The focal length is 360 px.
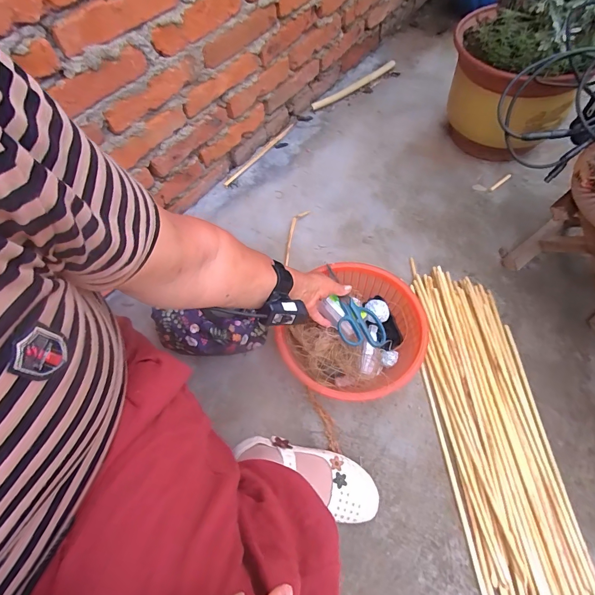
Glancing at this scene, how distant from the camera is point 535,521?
542mm

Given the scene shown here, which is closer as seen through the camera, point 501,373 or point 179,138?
point 501,373

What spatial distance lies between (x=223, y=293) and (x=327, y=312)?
30.1 cm

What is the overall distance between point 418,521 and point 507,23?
0.979 m

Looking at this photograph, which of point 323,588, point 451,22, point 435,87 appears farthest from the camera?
point 451,22

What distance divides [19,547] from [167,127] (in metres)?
0.768

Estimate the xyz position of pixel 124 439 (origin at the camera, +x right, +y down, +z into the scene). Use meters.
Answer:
(-0.148, 0.122, 0.304)

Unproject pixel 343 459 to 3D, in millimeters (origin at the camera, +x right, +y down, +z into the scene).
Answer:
(76, 270, 594)

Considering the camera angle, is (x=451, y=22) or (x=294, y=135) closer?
(x=294, y=135)

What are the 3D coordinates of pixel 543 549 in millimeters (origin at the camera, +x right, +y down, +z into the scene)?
(362, 370, 523)

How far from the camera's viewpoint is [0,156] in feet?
0.542

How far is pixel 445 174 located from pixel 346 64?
1.872ft

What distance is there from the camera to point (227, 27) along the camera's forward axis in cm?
75.8

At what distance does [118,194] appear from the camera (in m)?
0.253

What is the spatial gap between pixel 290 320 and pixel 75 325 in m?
0.300

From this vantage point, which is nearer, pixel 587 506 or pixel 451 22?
pixel 587 506

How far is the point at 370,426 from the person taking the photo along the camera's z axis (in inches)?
25.73

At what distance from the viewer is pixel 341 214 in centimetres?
91.3

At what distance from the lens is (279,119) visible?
3.487ft

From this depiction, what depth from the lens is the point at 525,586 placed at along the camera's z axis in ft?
1.682

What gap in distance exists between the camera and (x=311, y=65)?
3.473 feet

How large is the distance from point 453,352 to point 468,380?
0.059 metres

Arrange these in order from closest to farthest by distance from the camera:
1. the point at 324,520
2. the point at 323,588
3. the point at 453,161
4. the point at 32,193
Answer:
the point at 32,193, the point at 323,588, the point at 324,520, the point at 453,161
